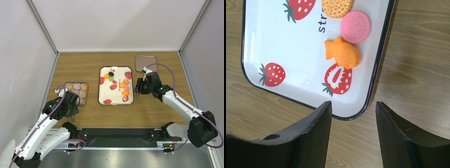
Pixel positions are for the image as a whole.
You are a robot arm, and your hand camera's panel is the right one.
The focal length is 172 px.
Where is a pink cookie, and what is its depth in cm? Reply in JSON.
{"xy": [355, 27], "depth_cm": 23.7}
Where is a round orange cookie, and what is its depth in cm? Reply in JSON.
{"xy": [337, 1], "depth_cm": 23.6}
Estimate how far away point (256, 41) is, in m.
0.32
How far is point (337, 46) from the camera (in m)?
0.24
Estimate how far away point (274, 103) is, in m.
0.34
